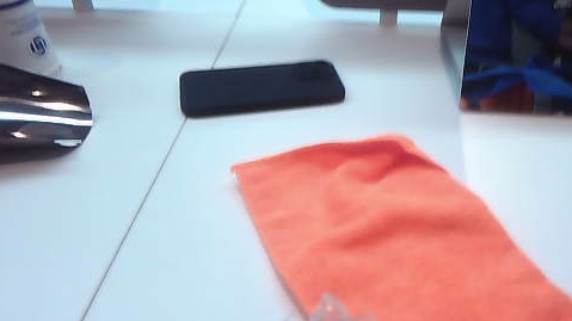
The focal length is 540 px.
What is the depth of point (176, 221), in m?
0.401
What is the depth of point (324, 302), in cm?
33.3
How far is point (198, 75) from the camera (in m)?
0.564
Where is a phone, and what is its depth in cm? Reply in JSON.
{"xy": [259, 88], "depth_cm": 54.8}
